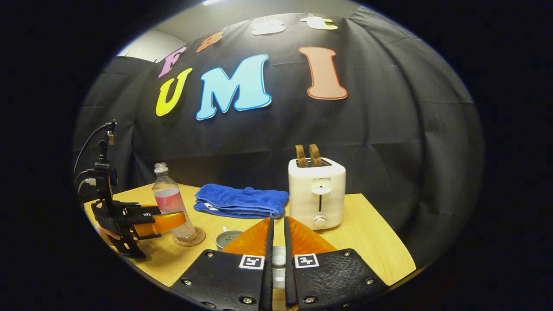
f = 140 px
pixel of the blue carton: Blue carton not found.
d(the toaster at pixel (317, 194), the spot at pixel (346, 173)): 27.8 cm.
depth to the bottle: 18.6 cm.
